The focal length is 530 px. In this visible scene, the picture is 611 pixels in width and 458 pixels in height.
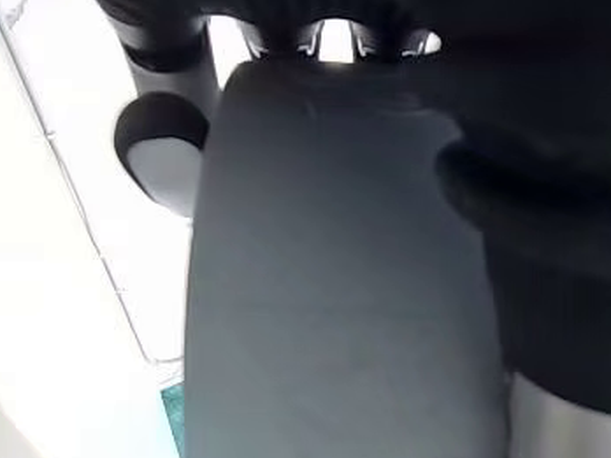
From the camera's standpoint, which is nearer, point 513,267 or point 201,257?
point 513,267

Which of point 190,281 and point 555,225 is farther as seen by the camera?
point 190,281

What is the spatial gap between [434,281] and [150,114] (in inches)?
2.68

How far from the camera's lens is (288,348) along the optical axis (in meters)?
0.08

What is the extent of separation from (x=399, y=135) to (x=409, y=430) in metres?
0.05

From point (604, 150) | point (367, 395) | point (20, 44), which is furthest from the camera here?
point (20, 44)

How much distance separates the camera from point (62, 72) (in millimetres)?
678

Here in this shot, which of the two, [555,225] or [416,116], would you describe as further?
[416,116]

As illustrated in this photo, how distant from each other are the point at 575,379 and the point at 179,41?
8.4 centimetres

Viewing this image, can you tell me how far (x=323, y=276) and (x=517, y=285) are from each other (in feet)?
0.10

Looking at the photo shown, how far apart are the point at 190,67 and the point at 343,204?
0.05 m

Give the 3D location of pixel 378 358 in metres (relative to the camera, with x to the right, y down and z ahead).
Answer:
(0.011, 0.020, 0.082)

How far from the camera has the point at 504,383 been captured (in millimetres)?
77

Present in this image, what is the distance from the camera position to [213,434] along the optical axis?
0.09 metres

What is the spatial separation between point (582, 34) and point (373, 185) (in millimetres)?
41

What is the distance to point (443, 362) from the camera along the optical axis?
8.0cm

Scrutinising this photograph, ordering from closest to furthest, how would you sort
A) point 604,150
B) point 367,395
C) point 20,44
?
point 604,150 < point 367,395 < point 20,44

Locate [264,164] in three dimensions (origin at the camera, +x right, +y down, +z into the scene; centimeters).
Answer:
(-0.6, -1.0, 8.7)

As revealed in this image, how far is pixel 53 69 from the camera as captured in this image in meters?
0.67

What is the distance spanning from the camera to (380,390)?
0.08m

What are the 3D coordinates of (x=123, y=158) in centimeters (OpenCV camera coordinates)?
(-3.7, -1.5, 11.7)

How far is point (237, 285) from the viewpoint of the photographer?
86 millimetres

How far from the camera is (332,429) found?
0.09 meters
